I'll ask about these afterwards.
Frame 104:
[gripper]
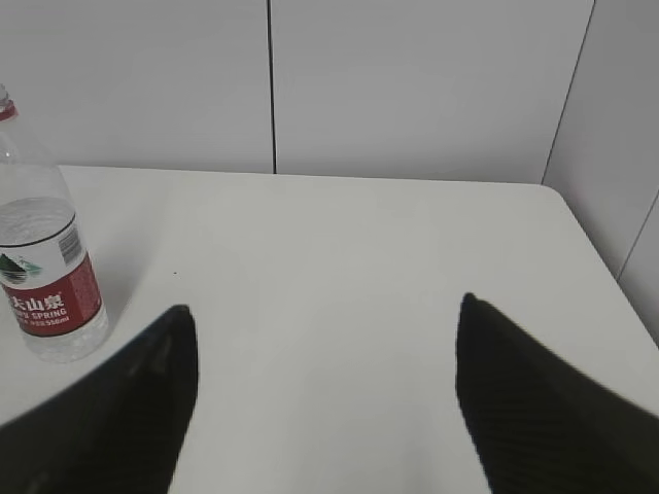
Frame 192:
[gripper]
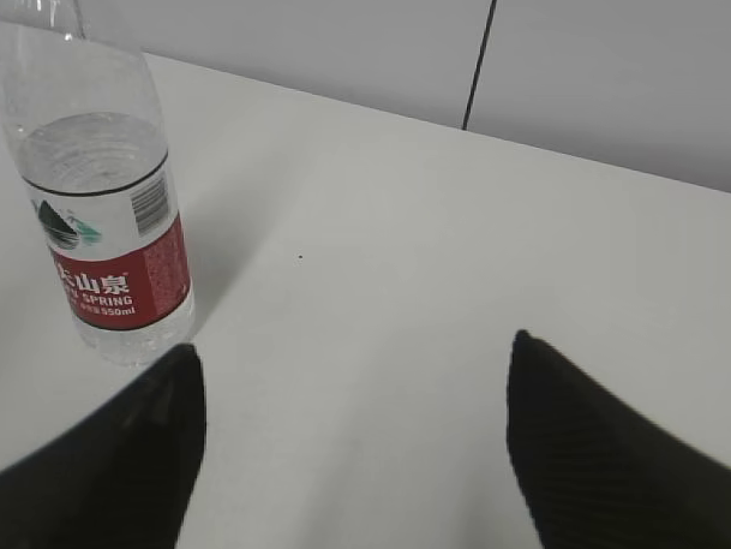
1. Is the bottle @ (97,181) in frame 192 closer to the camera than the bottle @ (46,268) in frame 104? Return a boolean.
true
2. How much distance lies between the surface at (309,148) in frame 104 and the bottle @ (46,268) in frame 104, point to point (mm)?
about 396 mm
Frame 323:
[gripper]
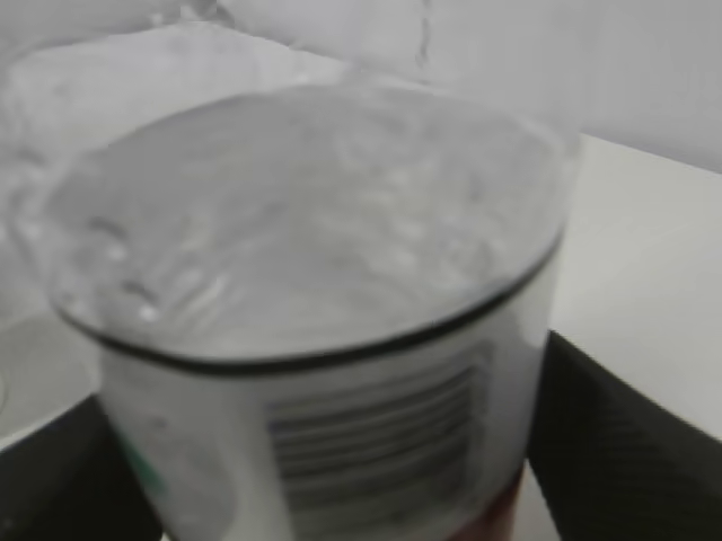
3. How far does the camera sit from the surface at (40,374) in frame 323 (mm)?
about 222 mm
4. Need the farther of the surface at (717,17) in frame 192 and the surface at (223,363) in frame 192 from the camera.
the surface at (717,17) in frame 192
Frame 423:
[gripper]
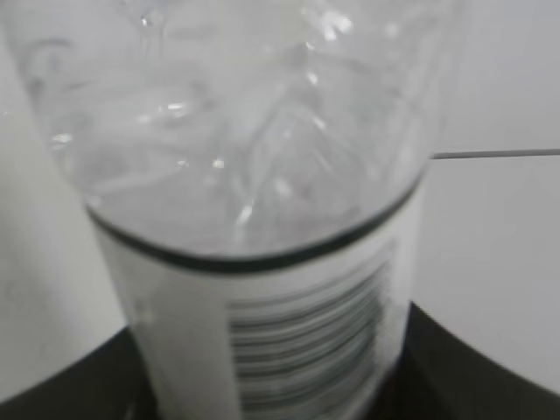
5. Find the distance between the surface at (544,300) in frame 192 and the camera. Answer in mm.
about 395 mm
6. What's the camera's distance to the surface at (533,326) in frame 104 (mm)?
about 468 mm
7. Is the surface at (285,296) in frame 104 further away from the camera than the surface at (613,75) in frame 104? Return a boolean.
false
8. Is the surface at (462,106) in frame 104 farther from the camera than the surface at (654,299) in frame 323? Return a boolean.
true
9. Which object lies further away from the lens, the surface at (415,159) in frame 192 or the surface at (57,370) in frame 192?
the surface at (415,159) in frame 192
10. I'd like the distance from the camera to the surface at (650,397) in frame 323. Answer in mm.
about 193 mm
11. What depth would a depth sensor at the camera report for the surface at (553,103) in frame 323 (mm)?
about 395 mm
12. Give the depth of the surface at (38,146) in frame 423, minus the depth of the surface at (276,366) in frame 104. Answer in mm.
-216 mm
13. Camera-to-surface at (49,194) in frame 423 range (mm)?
about 209 mm
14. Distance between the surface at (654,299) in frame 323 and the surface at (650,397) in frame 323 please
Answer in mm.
about 56 mm
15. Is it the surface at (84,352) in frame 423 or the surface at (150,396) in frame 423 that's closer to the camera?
the surface at (150,396) in frame 423
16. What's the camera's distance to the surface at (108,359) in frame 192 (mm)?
about 329 mm
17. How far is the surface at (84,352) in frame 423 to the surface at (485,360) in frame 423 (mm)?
about 217 mm
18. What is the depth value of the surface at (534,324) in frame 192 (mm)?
about 378 mm
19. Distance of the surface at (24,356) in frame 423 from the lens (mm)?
about 190 mm
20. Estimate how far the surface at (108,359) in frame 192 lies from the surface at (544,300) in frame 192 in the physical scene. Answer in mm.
about 271 mm
